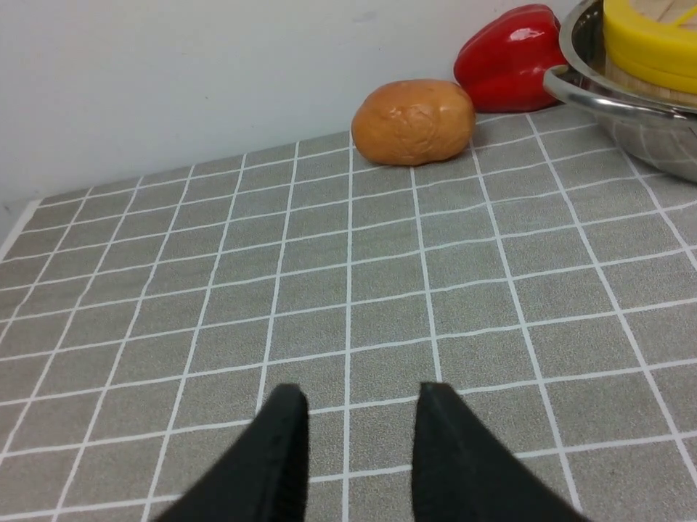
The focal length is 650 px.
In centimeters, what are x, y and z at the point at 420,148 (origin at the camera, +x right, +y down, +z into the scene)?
(5.0, -8.0, 46.3)

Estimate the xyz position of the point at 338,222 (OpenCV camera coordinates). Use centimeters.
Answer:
(-0.7, -2.6, 45.1)

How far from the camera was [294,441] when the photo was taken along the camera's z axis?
9.4 centimetres

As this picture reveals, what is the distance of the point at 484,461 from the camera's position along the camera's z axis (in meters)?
0.087

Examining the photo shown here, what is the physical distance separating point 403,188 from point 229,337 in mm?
169

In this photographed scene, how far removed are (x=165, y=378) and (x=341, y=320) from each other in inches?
4.08

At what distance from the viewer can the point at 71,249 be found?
502mm

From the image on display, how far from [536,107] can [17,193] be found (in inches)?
17.76

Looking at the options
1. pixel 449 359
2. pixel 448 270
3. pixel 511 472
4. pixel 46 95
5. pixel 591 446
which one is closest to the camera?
pixel 511 472

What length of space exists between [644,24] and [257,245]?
0.892ft

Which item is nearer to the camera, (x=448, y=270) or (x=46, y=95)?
(x=448, y=270)

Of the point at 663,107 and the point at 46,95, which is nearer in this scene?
the point at 663,107

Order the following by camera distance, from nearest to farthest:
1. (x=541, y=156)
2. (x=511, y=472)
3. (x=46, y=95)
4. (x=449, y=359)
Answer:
1. (x=511, y=472)
2. (x=449, y=359)
3. (x=541, y=156)
4. (x=46, y=95)

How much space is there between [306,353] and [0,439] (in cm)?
17.1

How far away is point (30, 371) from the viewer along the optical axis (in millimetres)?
395

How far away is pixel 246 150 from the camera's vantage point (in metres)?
0.578

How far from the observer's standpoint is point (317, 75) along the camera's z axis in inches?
21.22

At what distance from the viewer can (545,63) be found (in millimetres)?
477

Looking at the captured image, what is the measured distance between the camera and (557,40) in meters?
0.475

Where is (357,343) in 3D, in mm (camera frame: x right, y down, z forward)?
(5, 45, 354)

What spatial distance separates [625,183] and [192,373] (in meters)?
0.285

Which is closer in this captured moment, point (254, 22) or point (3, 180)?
point (254, 22)

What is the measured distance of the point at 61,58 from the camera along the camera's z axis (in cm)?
51.9
